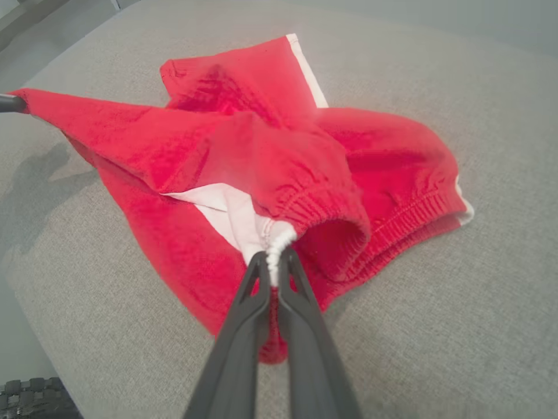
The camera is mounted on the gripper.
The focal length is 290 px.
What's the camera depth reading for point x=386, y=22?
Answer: 0.334 m
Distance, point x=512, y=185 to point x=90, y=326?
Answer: 0.323 m
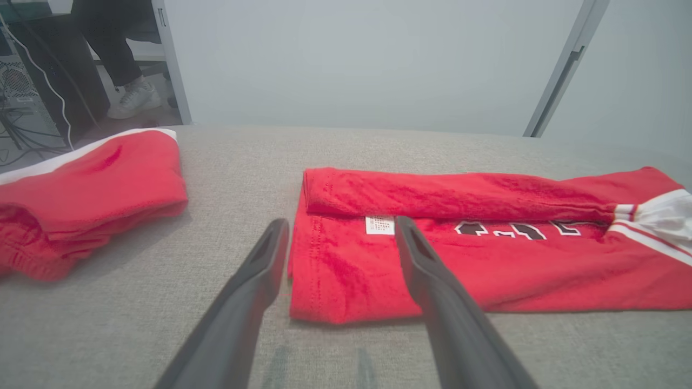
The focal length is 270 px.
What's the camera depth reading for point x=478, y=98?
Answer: 0.721 m
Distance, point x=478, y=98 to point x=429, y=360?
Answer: 0.733 m
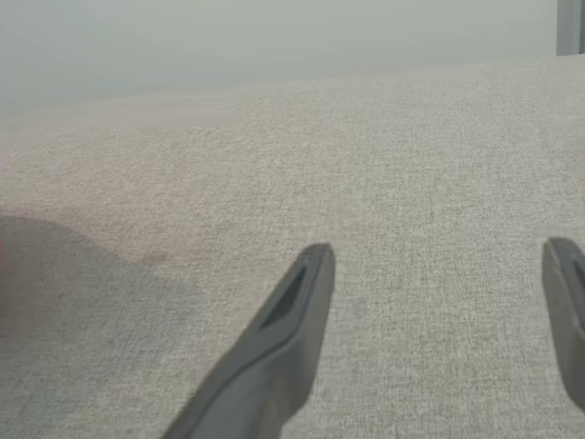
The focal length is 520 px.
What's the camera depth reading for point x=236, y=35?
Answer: 0.723 m
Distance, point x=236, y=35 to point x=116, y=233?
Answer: 0.494 m
